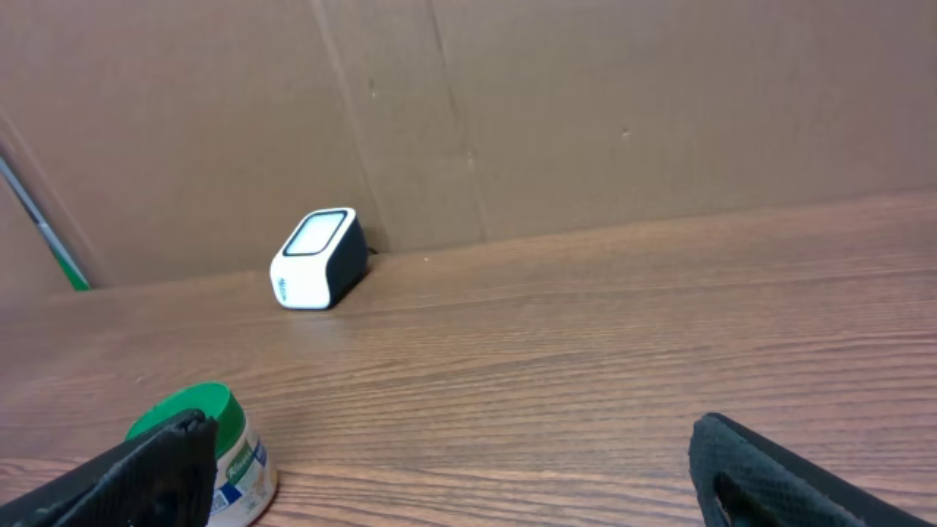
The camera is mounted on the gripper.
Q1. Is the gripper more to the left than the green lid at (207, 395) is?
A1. no

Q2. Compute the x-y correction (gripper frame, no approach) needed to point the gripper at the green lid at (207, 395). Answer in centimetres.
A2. left 17.3; down 14.2

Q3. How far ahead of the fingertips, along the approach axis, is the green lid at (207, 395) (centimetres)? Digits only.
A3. 17.7

